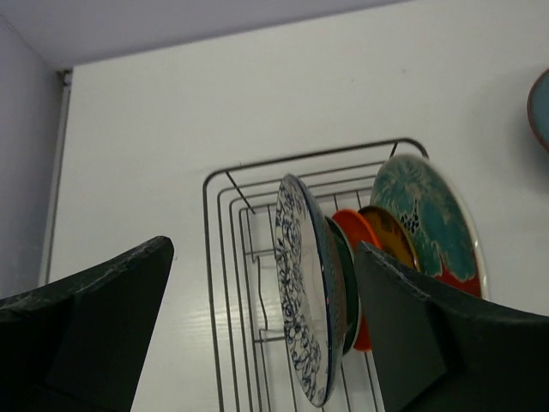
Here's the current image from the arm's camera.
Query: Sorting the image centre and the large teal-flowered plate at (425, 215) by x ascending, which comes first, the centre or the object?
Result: The centre.
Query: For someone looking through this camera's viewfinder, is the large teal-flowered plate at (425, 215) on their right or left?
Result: Right.
